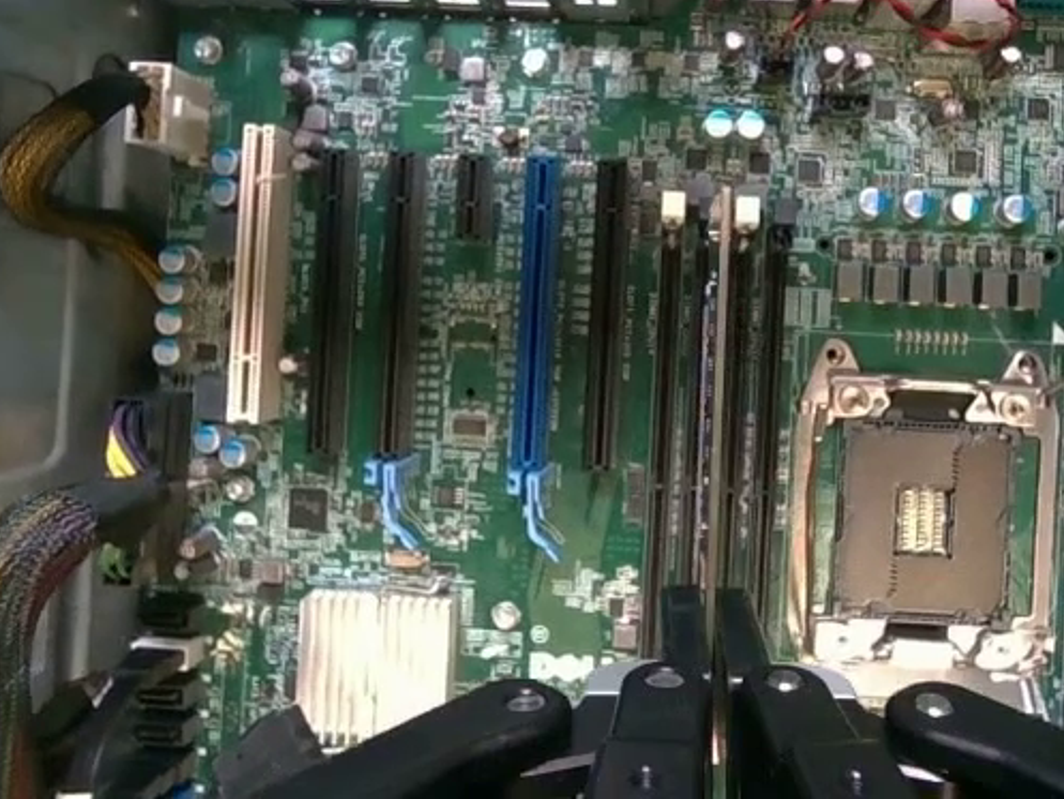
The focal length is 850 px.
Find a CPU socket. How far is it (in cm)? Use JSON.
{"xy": [930, 510], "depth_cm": 24.7}
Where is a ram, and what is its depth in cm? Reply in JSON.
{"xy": [711, 393], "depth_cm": 24.7}
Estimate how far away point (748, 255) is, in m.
0.248
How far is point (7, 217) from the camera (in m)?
0.204
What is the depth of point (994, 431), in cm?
24.7
